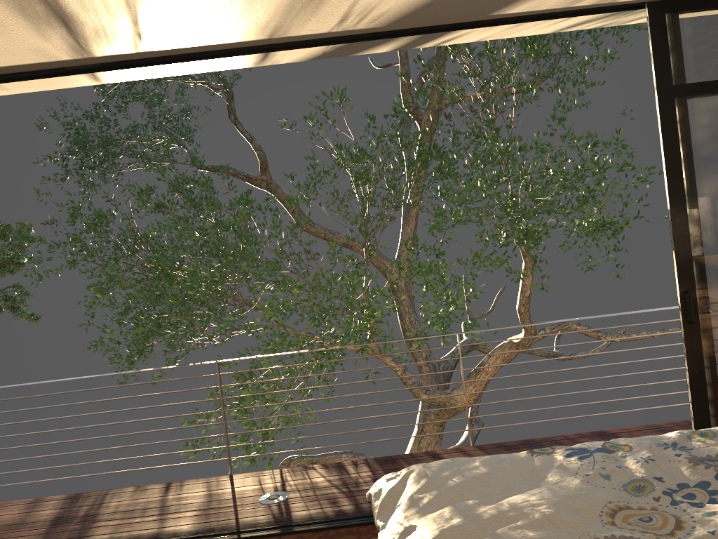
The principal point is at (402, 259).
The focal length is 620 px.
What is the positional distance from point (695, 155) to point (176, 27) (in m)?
2.54

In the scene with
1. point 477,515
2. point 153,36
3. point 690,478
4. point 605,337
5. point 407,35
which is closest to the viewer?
point 477,515

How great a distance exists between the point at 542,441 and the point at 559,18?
2610 millimetres

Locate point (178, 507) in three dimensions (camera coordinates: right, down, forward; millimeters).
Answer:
(-1336, 1474, 3693)

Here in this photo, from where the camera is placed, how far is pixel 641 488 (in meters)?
1.88

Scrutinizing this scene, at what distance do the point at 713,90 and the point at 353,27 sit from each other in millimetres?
1842

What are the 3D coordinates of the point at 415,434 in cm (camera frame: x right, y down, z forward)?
(25, 338, 1200)

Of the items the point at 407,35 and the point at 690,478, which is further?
the point at 407,35

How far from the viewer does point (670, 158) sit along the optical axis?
3.16 m

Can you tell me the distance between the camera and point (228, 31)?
8.98ft

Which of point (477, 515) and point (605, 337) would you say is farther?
point (605, 337)

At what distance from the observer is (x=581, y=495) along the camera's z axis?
180 cm

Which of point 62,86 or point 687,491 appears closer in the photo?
point 687,491

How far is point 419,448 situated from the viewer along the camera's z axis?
38.8 feet

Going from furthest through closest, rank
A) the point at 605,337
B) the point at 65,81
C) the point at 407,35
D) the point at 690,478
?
the point at 605,337 > the point at 65,81 > the point at 407,35 > the point at 690,478

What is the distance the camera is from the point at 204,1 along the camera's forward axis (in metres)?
2.21

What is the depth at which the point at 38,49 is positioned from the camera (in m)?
2.67

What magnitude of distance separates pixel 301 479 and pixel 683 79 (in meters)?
3.20

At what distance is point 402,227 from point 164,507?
9.10 m

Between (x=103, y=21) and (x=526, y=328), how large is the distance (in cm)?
823

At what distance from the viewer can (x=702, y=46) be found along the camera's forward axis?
3156mm

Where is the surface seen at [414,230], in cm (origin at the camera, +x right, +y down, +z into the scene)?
(25, -59, 1237)

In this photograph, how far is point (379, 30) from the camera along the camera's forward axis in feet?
10.2
